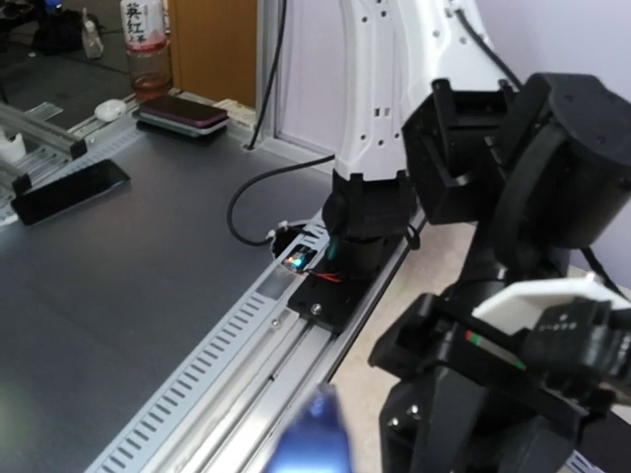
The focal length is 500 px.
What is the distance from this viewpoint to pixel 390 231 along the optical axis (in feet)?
1.69

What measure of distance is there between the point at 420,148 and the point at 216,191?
45.1 cm

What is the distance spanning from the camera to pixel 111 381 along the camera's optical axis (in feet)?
1.53

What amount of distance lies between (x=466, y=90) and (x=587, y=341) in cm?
20.9

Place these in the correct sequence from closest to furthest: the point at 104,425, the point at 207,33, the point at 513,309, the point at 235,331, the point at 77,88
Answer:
1. the point at 513,309
2. the point at 104,425
3. the point at 235,331
4. the point at 207,33
5. the point at 77,88

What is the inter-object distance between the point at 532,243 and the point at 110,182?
60.9cm

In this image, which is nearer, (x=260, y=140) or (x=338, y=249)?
(x=338, y=249)

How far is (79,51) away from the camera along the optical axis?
3104 mm

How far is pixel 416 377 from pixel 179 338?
358 mm

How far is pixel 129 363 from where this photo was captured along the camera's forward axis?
1.586 ft

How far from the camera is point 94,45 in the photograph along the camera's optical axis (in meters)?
3.06

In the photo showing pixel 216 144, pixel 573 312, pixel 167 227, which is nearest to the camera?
pixel 573 312

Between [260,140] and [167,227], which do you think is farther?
[260,140]

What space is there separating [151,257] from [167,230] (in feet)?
0.17

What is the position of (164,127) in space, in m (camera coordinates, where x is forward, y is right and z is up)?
(0.794, -0.239, 0.178)

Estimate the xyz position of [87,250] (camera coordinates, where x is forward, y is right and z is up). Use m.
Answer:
(0.594, -0.278, -0.017)

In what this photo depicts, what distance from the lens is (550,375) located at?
0.15 m

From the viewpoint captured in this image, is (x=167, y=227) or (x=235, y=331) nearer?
(x=235, y=331)

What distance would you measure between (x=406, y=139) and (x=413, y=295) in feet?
0.98

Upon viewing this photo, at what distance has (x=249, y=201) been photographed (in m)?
0.69

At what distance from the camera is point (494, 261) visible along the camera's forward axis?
238 mm

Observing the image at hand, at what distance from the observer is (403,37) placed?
1.072ft

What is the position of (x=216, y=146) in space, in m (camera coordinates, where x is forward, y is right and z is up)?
(0.788, -0.150, 0.144)
